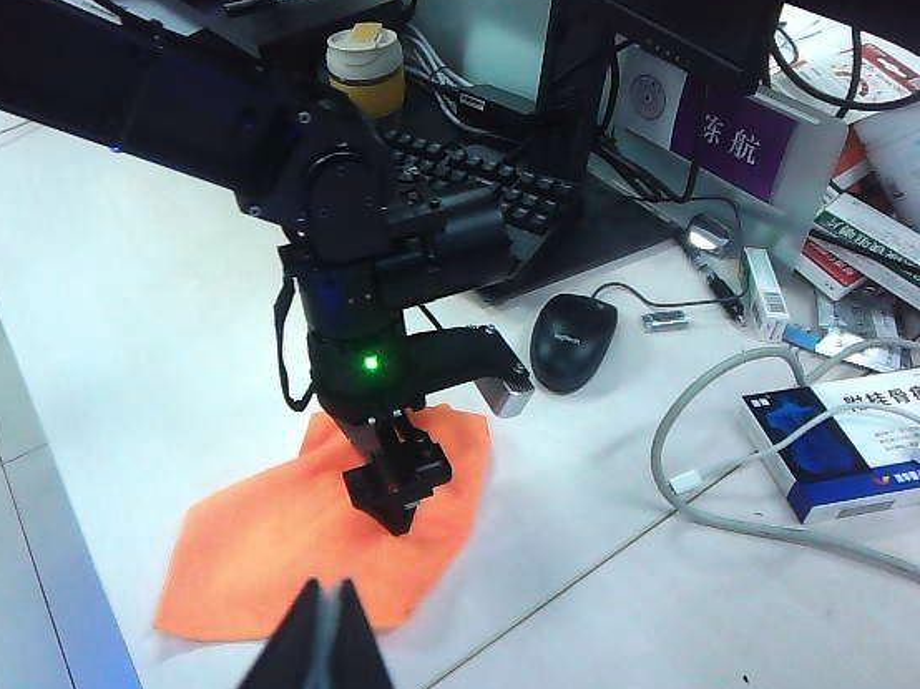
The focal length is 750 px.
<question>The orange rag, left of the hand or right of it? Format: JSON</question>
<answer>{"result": "left"}</answer>
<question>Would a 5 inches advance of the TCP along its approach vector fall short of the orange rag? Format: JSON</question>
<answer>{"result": true}</answer>
